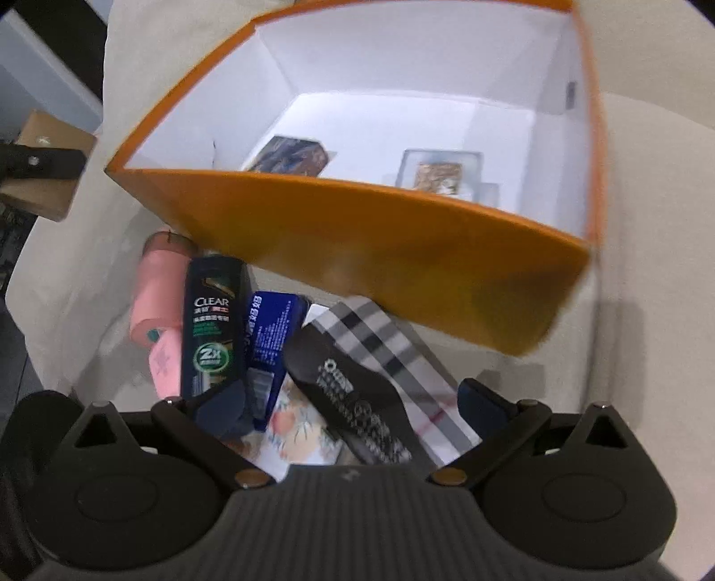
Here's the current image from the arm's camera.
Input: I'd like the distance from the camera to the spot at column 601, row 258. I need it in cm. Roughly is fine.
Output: It's 17 cm away.
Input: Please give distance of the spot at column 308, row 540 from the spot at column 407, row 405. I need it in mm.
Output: roughly 129 mm
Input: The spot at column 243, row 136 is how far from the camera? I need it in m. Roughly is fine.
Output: 0.30 m or so.
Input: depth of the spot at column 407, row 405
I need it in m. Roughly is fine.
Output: About 0.16 m.
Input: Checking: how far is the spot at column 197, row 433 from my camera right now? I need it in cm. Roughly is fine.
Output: 7 cm from the camera.
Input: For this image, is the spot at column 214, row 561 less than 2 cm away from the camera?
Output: no
